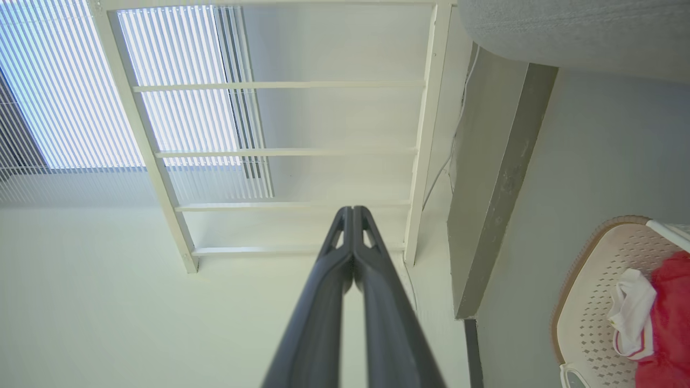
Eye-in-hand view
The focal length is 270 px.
> Looking at this photo, what's the depth of pixel [540, 230] in centimeters? Leave out the unit.
62.7
> Range to pixel [387, 22] in centimeters? Leave out the unit.
83.0
> What's the camera depth reading for pixel [498, 316] in centimeters? Leave out the unit.
81.4
> hey which is further back, pixel [138, 233] or pixel [162, 193]
pixel [138, 233]
> dist pixel [161, 154] to pixel [387, 22] in centimeters? Leave out the unit.
82.1
> Which is closer to where the photo was taken from, pixel [161, 154] or pixel [564, 251]?
pixel [564, 251]
